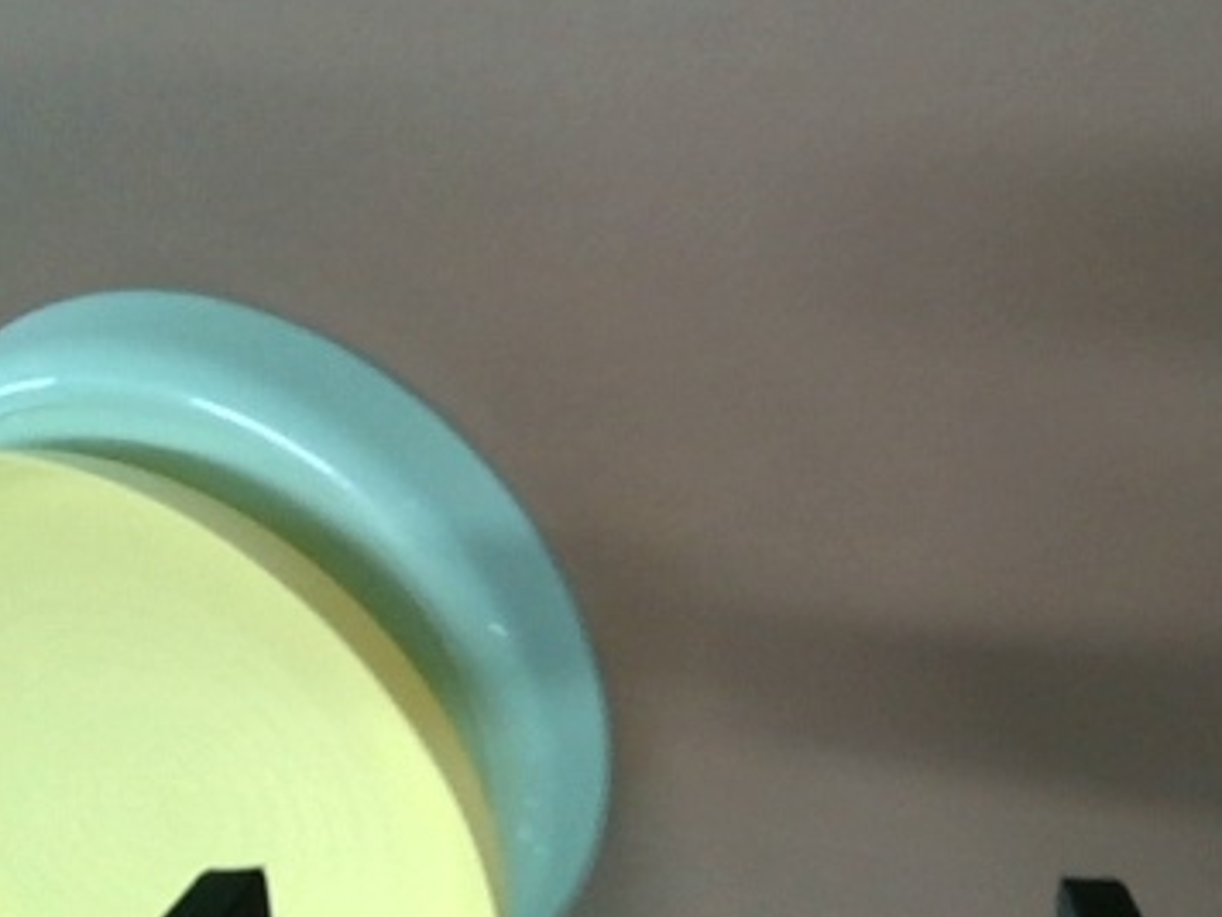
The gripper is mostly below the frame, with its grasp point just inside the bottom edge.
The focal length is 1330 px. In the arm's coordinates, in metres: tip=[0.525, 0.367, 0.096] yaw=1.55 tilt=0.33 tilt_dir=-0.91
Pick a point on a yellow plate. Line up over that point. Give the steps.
Yellow plate: pixel (39, 688)
Spot straight below the gripper: (833, 585)
Error right in the picture ≈ -0.170 m
Error up in the picture ≈ -0.034 m
Picture right, in the arm's axes = (cos(yaw), sin(yaw)) = (cos(1.55), sin(1.55)) = (0.021, 1.000)
Picture up, in the arm's axes = (-sin(yaw), cos(yaw)) = (-1.000, 0.021)
Move = error right · picture right + error up · picture up = -0.170 · (0.021, 1.000) + (-0.034) · (-1.000, 0.021) = (0.030, -0.171) m
Goal = tip + move = (0.525, 0.367) + (0.030, -0.171) = (0.555, 0.196) m
Distance to move = √(0.030² + (-0.171)²) = 0.174 m
Lined up to begin with (within 0.02 m)? 0.174 ≥ 0.02, so no
